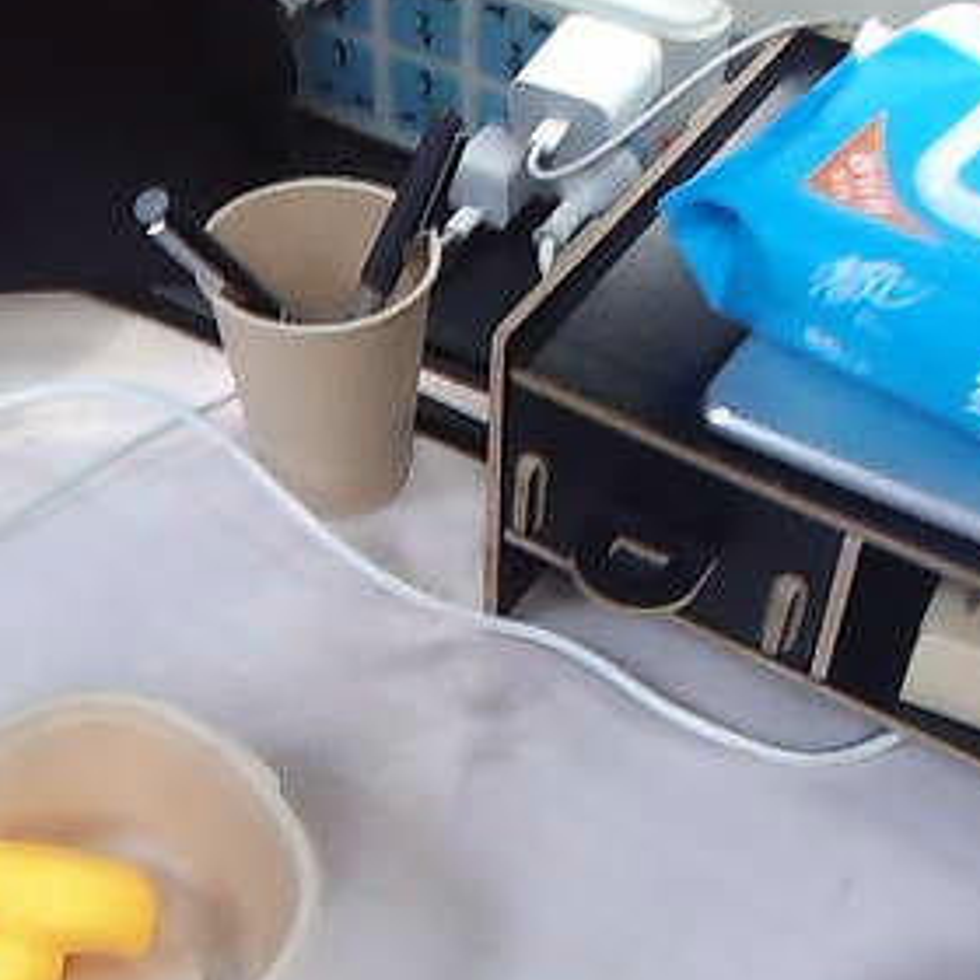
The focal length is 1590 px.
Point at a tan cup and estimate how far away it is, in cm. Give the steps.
Pixel: (327, 386)
Opposite edges: (319, 181), (344, 513)
Apparent size = sqrt((344 - 319)**2 + (513 - 181)**2) = 333 px
True size ~ 10.9 cm
Depth = focal length * true size / apparent size = 1590 * 10.9 / 333 = 52.0 cm
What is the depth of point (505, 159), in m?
0.55
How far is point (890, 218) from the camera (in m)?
0.39
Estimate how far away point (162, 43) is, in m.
0.47
